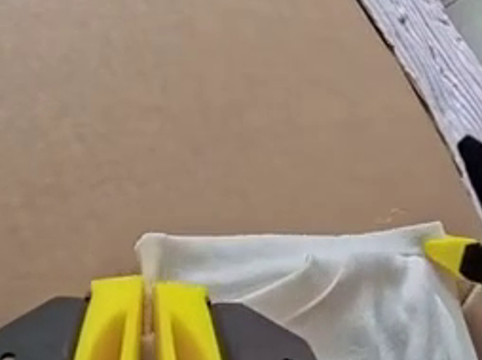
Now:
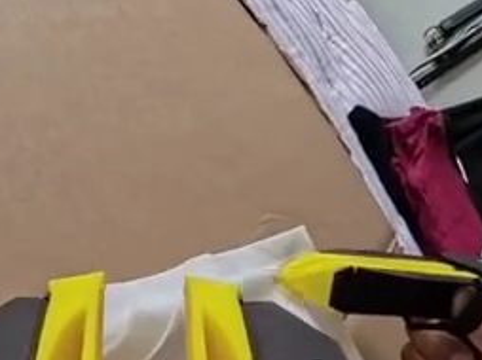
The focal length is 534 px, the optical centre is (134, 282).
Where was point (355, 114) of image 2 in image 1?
[464, 143]
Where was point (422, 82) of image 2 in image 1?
out of view
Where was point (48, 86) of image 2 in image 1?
[228, 59]
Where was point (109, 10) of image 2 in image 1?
[270, 8]
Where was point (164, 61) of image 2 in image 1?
[314, 60]
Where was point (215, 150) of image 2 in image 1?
[356, 144]
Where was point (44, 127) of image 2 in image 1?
[227, 92]
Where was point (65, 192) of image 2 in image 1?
[244, 148]
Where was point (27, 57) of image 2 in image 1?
[211, 33]
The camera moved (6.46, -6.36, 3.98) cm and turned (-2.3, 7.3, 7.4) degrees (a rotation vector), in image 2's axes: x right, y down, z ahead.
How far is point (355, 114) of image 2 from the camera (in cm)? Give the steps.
In image 1: (464, 143)
Lens distortion: too large to triangulate
Depth by eye ≈ 86.4 cm
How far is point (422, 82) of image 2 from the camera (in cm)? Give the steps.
In image 1: out of view, so can't triangulate
Depth by eye ≈ 208.5 cm
